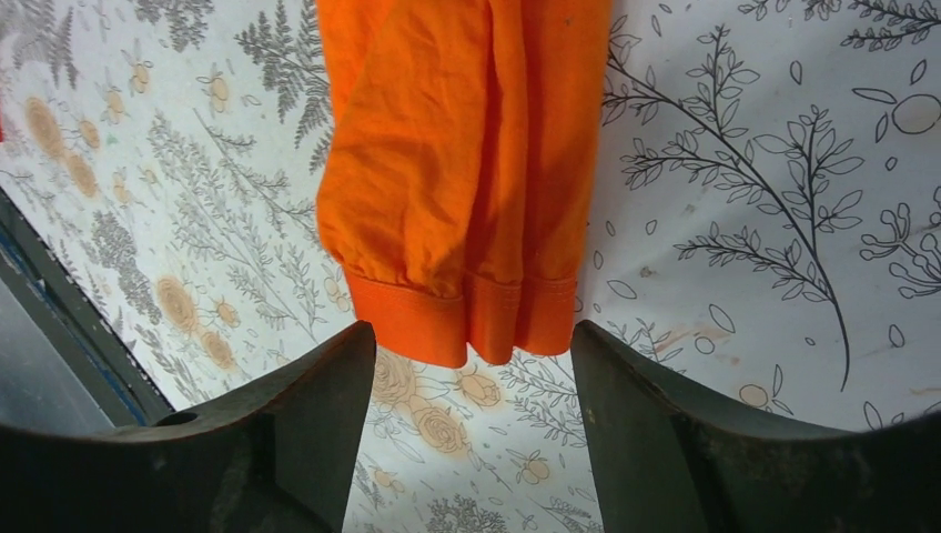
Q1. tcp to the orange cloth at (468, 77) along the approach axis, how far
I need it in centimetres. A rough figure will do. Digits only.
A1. 4

